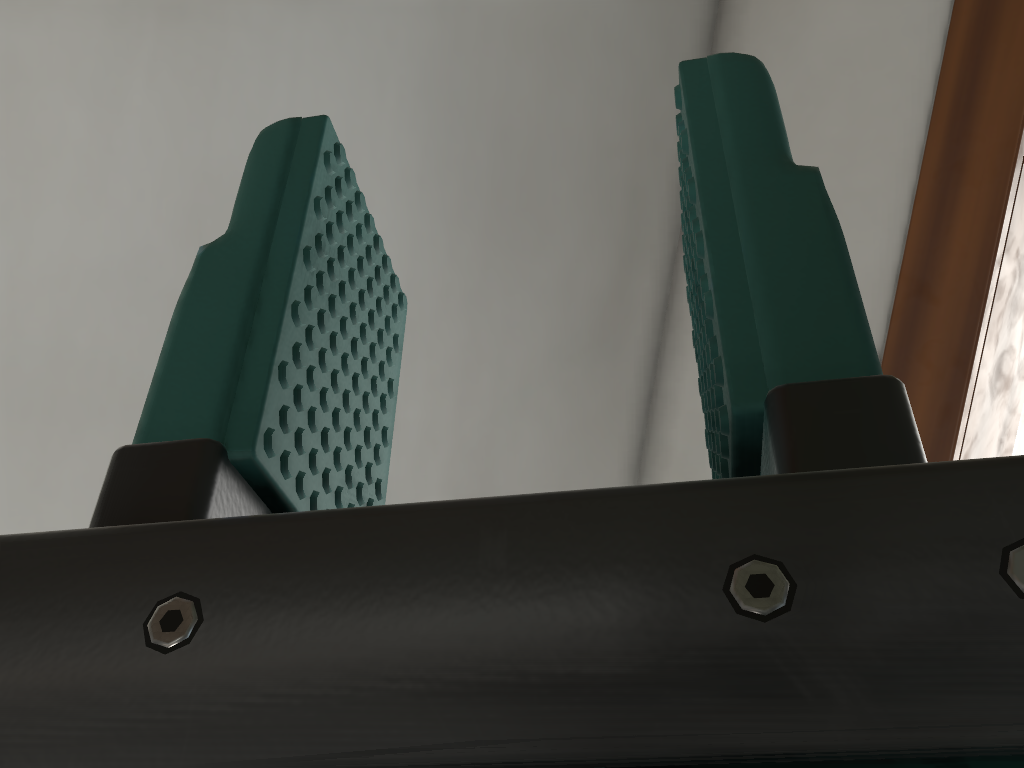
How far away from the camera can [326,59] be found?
0.633m

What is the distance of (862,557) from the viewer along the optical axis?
62 mm

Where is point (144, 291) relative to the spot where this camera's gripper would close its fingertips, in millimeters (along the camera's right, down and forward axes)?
(-235, -32, 450)

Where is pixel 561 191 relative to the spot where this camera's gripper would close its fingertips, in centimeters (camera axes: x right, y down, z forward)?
(4.2, -14.4, 68.0)

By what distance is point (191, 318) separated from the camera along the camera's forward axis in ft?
0.321

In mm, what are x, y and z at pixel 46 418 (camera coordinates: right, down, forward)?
(-282, 21, 554)

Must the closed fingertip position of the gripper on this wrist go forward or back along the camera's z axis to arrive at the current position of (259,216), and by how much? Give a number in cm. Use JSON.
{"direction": "back", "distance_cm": 2.3}

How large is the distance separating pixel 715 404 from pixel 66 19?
55.1cm

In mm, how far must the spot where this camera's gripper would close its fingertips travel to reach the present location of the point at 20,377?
505

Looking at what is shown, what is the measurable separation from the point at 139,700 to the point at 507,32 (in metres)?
0.736

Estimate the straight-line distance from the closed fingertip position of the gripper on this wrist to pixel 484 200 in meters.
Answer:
0.636

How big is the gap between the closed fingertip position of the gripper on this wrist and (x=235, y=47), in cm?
52.9

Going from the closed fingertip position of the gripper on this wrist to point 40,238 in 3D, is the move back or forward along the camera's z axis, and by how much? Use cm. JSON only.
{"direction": "forward", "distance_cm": 40.4}

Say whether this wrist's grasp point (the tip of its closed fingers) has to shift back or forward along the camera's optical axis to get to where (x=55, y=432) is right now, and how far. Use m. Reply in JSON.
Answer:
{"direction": "forward", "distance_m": 0.430}

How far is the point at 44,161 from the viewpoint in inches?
20.72

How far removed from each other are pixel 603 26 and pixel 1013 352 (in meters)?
0.447

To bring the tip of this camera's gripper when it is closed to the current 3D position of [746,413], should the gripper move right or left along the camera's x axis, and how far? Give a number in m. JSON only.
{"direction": "right", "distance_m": 0.019}

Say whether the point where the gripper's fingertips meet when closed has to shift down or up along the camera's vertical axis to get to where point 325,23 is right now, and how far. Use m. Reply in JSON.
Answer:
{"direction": "up", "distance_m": 0.222}

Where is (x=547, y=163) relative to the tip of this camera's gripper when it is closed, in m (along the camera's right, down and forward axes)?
(0.029, -0.165, 0.662)

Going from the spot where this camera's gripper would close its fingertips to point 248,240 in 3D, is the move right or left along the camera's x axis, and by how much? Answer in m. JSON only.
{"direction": "left", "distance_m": 0.032}
